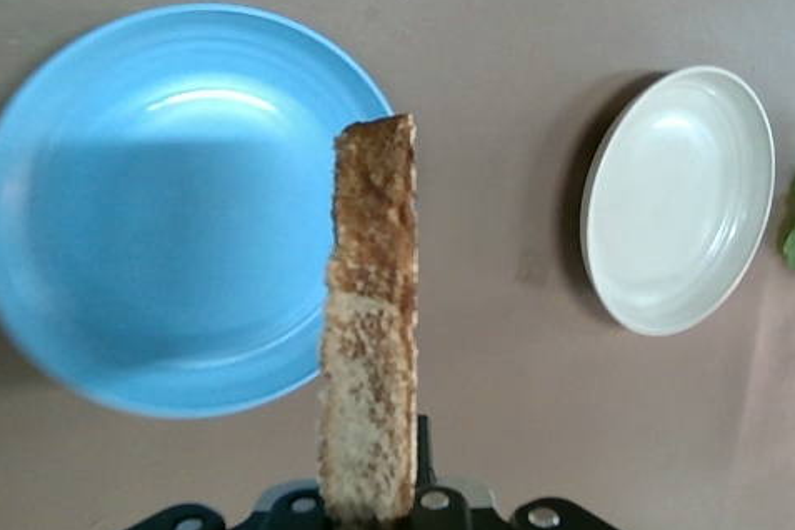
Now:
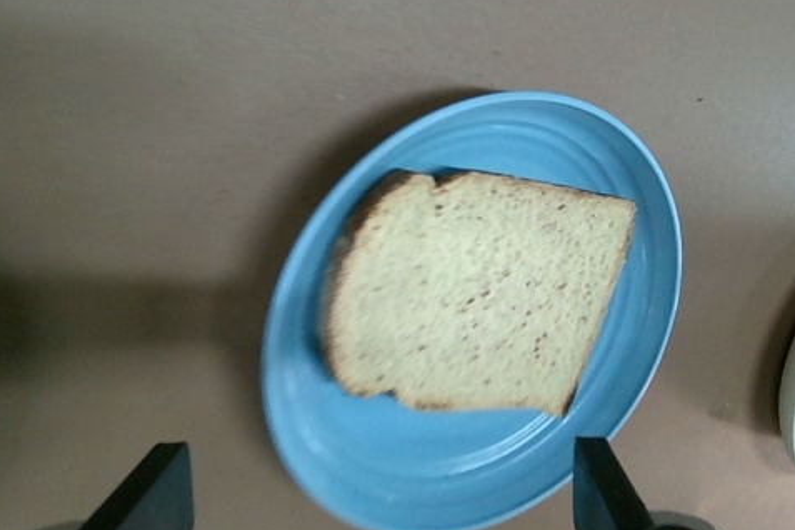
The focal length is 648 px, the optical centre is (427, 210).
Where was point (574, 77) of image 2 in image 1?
out of view
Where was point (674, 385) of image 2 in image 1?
[466, 261]
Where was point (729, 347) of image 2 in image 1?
[517, 216]
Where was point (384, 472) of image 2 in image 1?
[160, 367]
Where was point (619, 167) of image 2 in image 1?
[318, 62]
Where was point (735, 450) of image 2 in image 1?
[558, 312]
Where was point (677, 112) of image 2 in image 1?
[383, 5]
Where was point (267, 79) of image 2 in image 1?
out of view
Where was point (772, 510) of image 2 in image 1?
[620, 363]
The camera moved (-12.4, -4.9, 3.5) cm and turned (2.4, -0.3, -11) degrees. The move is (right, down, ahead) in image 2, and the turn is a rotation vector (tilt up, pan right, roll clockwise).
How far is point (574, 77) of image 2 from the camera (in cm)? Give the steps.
Same point in image 1: out of view, so can't triangulate
Estimated depth ≈ 28.3 cm
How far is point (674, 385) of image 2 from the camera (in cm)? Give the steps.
Same point in image 1: (466, 261)
Lens distortion: small
Corrected for the turn = (466, 261) rotated by (-2.4, 0.3, 11) degrees = (456, 295)
Disparity in x = 456 − 674 = -218 px
Pixels from centre = 456 − 427 = 29 px
Depth = (focal length × move right − pixels from centre × move ahead) / disparity = (648 × (-12.4) − 29 × 3.5) / (-218) = (-8035.2 − 101.5) / (-218) = -8136.7 / (-218) = 37.3 cm
